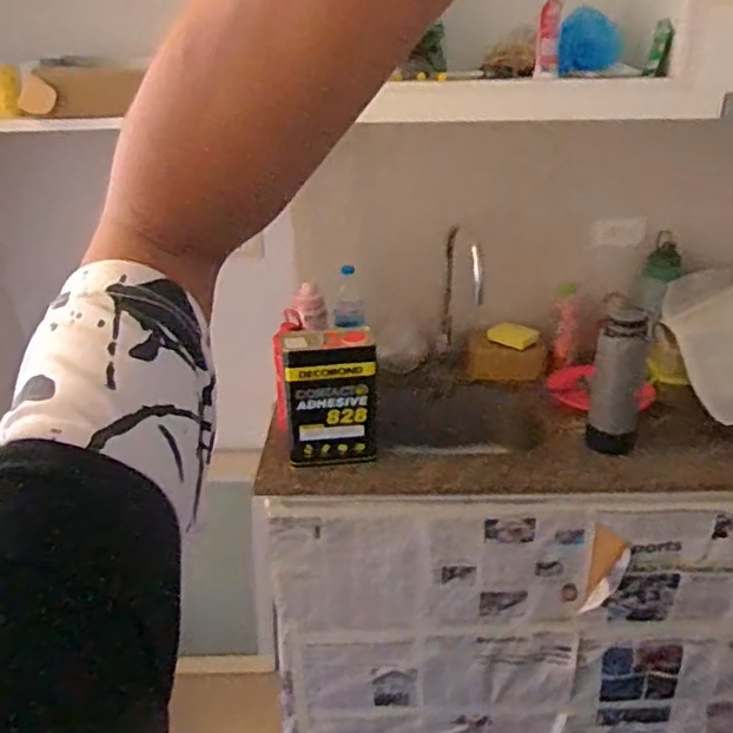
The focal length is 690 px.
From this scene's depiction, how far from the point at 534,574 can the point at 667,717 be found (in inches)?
19.24

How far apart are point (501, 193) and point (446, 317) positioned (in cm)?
31.4

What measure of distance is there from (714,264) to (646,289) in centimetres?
25.0

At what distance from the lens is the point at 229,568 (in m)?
1.956

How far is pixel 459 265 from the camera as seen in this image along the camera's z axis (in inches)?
63.85

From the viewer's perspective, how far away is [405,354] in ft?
5.479

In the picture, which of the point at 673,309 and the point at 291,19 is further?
the point at 673,309

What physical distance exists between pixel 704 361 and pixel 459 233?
0.590 m

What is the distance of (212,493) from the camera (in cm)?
193.8

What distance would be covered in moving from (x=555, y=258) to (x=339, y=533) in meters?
0.838

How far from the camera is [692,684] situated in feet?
4.823

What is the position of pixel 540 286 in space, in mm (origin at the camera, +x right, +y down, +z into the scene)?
(419, -192, 1658)

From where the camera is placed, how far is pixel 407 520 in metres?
1.317

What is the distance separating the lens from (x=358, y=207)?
158.6 centimetres

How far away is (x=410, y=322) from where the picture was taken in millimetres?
1655

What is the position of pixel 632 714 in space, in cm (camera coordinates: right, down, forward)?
(57.8, 75.8, 149.7)

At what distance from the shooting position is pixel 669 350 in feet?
4.888

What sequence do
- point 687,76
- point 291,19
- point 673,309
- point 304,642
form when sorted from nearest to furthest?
point 291,19 < point 687,76 < point 304,642 < point 673,309

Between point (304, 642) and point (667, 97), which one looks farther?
point (304, 642)

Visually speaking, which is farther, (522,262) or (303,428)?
(522,262)

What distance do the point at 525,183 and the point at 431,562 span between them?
888 millimetres

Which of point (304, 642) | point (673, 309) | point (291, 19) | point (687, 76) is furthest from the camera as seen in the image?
point (673, 309)

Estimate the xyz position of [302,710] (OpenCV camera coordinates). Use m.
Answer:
(-0.141, 0.752, 1.507)
